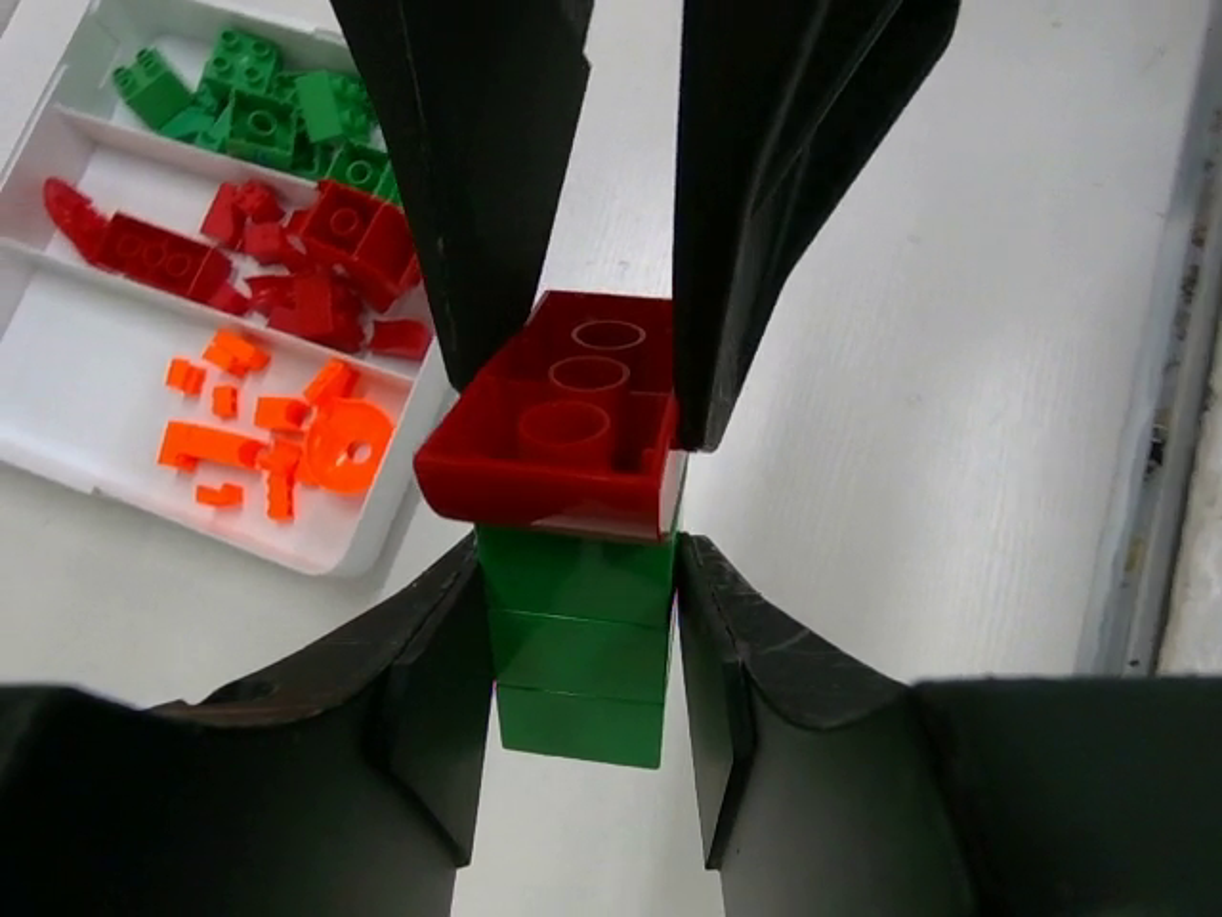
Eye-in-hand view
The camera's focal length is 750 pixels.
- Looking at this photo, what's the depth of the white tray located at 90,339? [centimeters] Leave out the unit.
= 41.5
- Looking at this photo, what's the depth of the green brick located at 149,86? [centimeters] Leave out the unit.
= 40.0
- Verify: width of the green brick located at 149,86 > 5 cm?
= No
